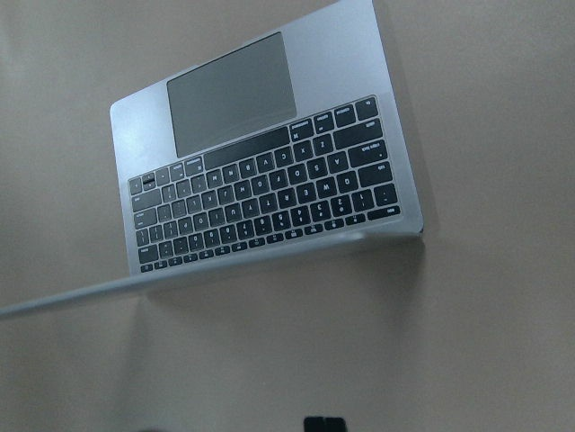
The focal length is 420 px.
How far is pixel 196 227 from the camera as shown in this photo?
411 mm

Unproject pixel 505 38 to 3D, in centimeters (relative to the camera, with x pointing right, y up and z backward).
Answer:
(16.5, 13.5, -31.6)

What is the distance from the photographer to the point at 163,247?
0.427 m

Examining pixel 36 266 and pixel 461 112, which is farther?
pixel 36 266

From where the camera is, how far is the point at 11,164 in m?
0.551

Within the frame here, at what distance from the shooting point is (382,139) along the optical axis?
1.122 feet

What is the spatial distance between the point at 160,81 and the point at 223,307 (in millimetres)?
247

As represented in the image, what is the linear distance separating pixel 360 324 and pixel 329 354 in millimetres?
39

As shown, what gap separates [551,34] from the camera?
0.304 meters

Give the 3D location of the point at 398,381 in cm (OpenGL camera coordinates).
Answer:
(8.8, -13.4, -33.4)

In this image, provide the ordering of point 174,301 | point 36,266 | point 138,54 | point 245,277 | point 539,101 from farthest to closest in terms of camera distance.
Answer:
point 36,266 → point 138,54 → point 174,301 → point 245,277 → point 539,101

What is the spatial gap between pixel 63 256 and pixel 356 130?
1.248 ft

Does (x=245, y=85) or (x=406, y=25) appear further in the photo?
(x=245, y=85)

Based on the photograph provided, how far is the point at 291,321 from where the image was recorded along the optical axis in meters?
0.375

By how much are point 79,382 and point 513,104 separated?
52.1cm

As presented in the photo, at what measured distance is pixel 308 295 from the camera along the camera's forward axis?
1.211 feet

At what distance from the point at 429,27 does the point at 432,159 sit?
109 mm

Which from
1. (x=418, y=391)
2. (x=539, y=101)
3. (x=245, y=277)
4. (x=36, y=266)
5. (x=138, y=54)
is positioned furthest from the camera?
(x=36, y=266)

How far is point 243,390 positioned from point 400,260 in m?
0.192

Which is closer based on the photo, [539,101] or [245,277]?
[539,101]

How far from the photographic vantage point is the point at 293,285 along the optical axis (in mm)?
376

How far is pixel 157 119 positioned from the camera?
44.1 cm

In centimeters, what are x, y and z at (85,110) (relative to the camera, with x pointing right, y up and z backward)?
(-24.4, 12.5, -49.9)
